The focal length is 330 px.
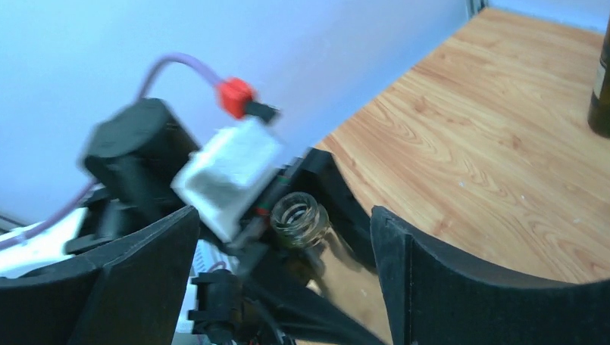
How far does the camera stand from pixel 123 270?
0.273 feet

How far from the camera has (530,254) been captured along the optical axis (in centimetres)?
42.2

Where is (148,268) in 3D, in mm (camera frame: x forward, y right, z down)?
(97, -48, 29)

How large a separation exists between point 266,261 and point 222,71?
49.0 centimetres

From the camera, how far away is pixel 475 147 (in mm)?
541

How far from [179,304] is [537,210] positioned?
48.7 centimetres

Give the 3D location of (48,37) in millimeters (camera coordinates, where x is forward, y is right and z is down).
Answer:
(453, -367, -194)

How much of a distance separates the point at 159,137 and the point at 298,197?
9.6 centimetres

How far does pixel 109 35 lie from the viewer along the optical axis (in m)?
0.48

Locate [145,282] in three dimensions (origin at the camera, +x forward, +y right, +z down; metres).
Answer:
(0.095, -0.048, 0.033)

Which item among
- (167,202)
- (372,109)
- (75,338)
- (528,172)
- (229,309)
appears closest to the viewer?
(75,338)

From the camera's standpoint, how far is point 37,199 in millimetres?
576

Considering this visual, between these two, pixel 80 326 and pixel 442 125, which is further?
pixel 442 125

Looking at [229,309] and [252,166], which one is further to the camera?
[229,309]

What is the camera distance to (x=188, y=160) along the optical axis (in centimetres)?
22.3

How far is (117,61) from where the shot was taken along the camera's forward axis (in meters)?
0.51

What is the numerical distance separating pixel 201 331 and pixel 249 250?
31.5 centimetres

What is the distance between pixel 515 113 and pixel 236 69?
489mm

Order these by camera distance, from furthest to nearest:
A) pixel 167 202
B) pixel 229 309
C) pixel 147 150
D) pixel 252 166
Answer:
pixel 229 309 > pixel 167 202 > pixel 147 150 > pixel 252 166

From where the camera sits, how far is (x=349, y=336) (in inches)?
8.23

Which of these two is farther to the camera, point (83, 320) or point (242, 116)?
point (242, 116)

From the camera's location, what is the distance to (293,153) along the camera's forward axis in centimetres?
77.5

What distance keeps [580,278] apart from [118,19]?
706 mm
